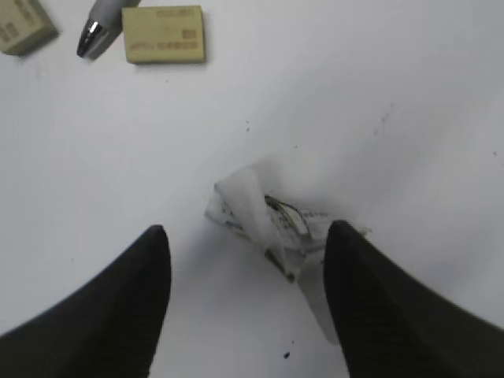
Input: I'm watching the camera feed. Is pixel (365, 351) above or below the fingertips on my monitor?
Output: Below
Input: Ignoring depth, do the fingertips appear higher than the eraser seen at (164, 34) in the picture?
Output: No
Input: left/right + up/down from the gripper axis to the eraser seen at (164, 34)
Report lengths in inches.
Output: 1.3 in to the left, 2.4 in up
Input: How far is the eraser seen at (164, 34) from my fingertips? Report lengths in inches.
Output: Approximately 3.7 in
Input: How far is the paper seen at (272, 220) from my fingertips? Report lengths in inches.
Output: Approximately 1.3 in
